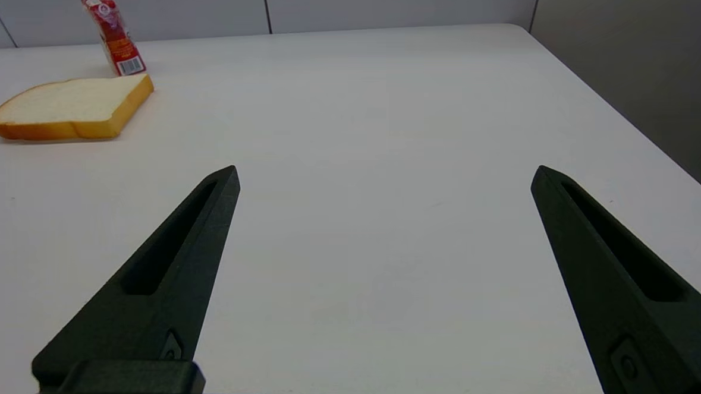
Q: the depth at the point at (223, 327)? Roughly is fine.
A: roughly 20 cm
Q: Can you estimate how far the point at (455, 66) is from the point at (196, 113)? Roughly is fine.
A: roughly 31 cm
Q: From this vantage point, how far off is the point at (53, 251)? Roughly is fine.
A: roughly 25 cm
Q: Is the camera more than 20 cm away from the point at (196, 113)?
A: yes
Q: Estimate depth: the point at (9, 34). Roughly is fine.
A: roughly 59 cm
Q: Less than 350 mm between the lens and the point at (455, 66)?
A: no
